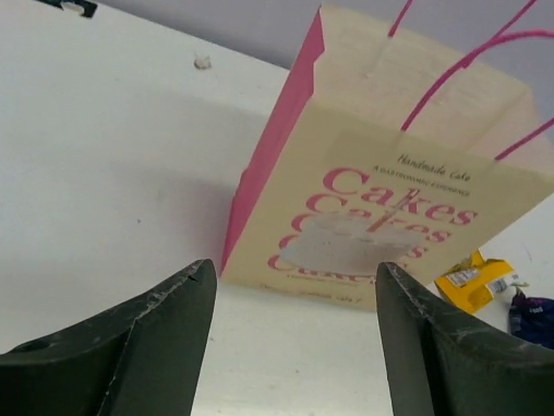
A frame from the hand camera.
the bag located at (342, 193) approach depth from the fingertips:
14 centimetres.
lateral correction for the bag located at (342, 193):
Right.
